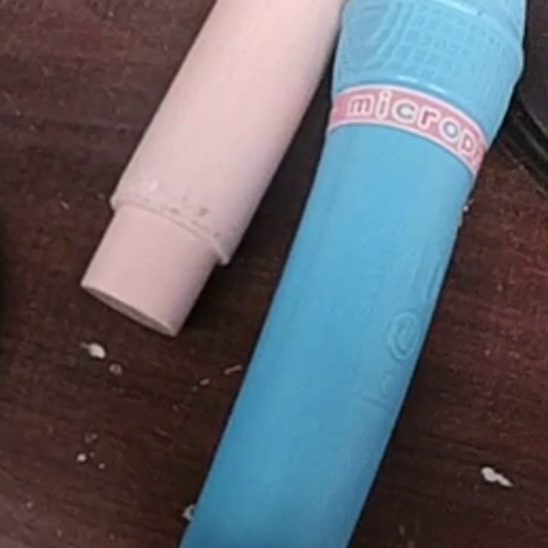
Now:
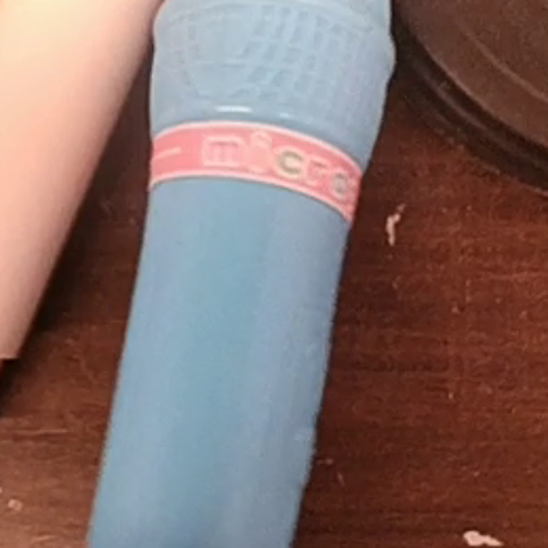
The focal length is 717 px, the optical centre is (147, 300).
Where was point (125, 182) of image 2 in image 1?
hidden
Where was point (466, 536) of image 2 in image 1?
[484, 471]
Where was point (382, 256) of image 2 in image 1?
hidden
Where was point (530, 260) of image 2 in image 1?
out of view
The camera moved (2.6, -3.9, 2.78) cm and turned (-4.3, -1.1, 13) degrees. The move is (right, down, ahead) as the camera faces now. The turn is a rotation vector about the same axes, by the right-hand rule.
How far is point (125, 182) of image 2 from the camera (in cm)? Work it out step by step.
In image 1: hidden, so can't triangulate
Depth: about 15.2 cm
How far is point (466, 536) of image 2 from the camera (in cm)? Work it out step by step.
In image 1: (484, 471)
Lens distortion: too large to triangulate
Depth: about 13.3 cm
